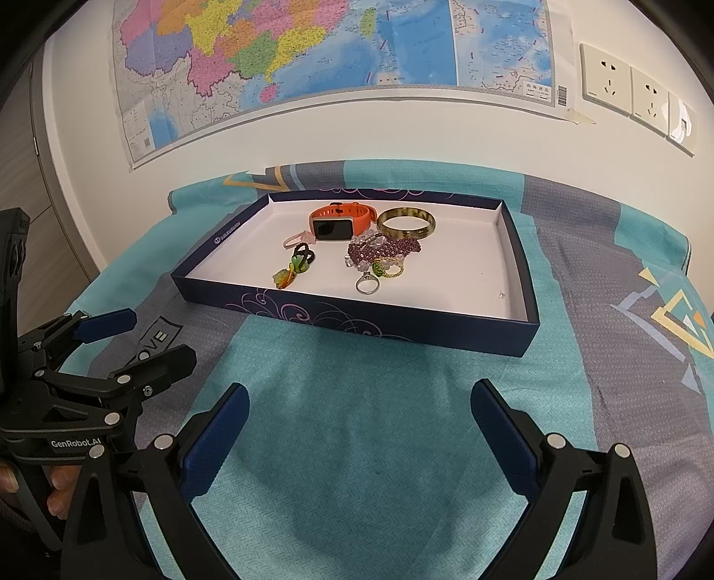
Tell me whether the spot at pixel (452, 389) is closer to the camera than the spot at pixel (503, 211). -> Yes
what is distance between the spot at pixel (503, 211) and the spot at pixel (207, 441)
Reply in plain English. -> It's about 30.5 centimetres.
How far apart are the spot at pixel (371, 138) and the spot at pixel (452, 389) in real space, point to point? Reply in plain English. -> Approximately 34.6 centimetres.
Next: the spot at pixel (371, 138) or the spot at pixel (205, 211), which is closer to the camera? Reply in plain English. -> The spot at pixel (371, 138) is closest.
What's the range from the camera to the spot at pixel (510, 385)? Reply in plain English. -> 13.9 centimetres or so.
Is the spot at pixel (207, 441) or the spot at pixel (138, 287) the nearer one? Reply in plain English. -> Should be the spot at pixel (207, 441).
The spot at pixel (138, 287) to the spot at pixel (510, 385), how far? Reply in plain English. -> roughly 40.2 centimetres
